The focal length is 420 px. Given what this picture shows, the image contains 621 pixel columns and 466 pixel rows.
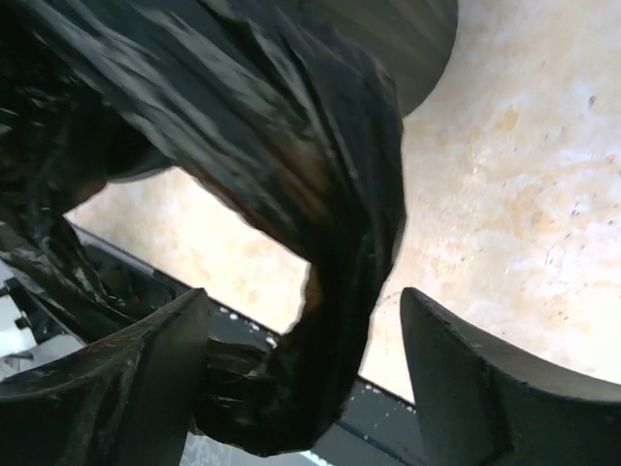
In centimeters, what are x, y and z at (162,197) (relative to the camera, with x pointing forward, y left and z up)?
(54.8, 19.3, 4.6)

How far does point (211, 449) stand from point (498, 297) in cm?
43.7

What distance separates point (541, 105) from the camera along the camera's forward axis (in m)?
0.317

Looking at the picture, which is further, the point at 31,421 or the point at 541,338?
the point at 541,338

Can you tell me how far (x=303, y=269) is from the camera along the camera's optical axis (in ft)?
1.495

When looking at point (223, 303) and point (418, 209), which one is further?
point (223, 303)

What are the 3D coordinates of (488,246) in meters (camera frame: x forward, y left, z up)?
(0.354, -0.151, -0.011)

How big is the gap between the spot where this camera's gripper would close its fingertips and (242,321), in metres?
0.381

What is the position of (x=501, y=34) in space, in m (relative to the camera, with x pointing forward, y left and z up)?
(0.324, -0.149, 0.155)

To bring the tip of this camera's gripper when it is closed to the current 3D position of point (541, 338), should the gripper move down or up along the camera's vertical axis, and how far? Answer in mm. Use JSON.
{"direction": "down", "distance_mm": 66}

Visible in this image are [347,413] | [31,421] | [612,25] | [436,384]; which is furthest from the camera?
[347,413]

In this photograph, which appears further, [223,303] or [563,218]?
[223,303]

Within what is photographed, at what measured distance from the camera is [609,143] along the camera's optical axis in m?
0.299

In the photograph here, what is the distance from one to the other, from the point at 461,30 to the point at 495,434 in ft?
1.132

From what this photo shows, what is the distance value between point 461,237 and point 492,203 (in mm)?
39

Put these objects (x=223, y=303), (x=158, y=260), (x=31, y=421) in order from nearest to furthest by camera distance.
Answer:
(x=31, y=421) → (x=223, y=303) → (x=158, y=260)

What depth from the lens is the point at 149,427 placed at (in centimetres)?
9.0

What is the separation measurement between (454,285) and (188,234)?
32.9cm

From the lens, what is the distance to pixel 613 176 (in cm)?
30.2

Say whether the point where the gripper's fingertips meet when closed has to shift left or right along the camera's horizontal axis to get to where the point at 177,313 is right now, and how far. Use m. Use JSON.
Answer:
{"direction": "left", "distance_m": 0.033}

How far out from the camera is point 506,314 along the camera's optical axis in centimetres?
35.6

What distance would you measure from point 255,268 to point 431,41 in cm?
30.0

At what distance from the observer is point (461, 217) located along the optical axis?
1.185ft

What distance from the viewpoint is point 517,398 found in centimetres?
6.2

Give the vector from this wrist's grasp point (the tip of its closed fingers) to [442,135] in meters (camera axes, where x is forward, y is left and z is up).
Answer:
(0.209, -0.116, 0.105)

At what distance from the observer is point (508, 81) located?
32.6 cm

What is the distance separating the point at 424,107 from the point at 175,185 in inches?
12.70
